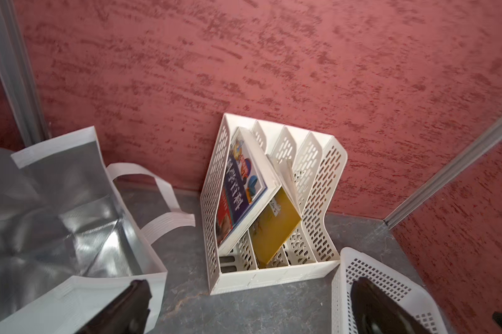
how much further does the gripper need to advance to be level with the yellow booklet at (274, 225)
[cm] ~27.9 centimeters
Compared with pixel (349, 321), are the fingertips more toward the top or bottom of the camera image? top
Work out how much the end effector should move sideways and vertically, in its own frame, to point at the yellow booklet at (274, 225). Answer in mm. 50 millimeters to the right and 205 millimeters down
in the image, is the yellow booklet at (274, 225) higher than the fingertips yes
